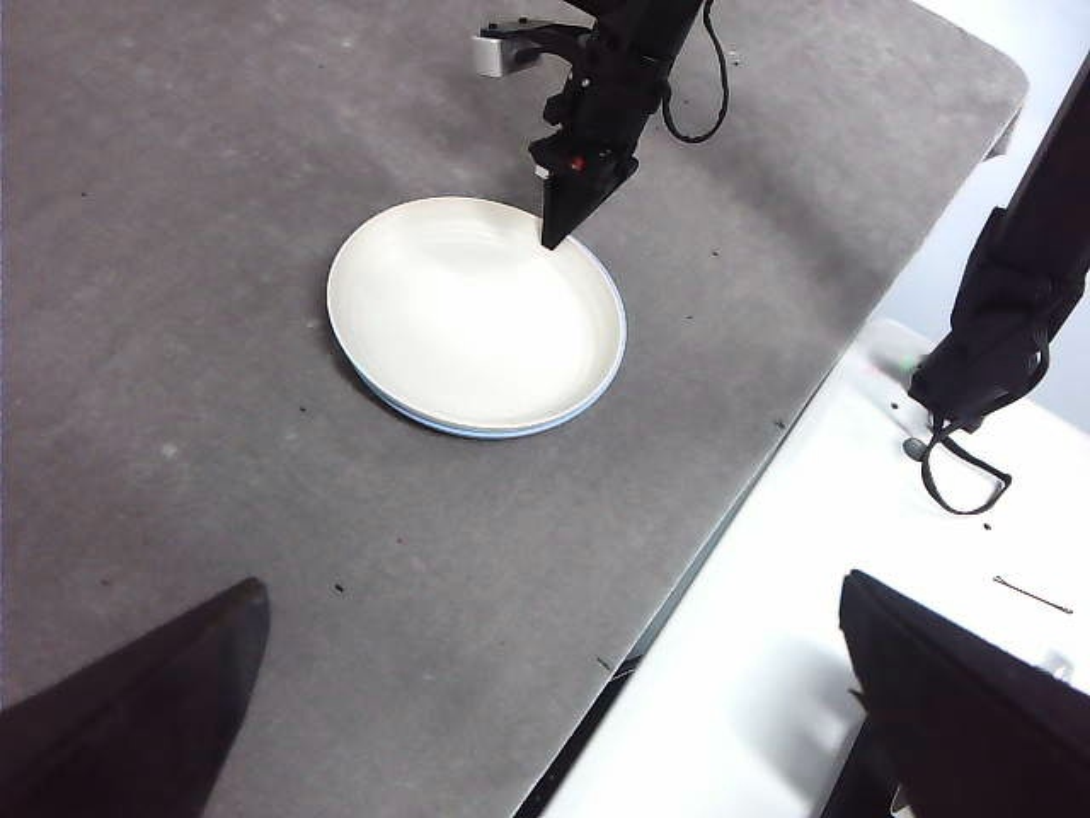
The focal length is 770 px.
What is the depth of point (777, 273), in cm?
63.6
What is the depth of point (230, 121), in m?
0.619
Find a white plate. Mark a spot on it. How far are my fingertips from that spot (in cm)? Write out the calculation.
Where the fingertips would meet: at (564, 595), depth ≈ 12.3 cm
White plate: at (486, 333), depth ≈ 54.7 cm
Forward = object depth − fingertip depth = 54.7 − 12.3 = 42.4 cm
Right of the fingertips ≈ -5.2 cm
Down from the fingertips ≈ -8.4 cm
Distance = √(forward² + right² + down²) = √(42.4² + (-5.2)² + (-8.4)²) = 43.5 cm
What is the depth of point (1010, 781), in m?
0.082
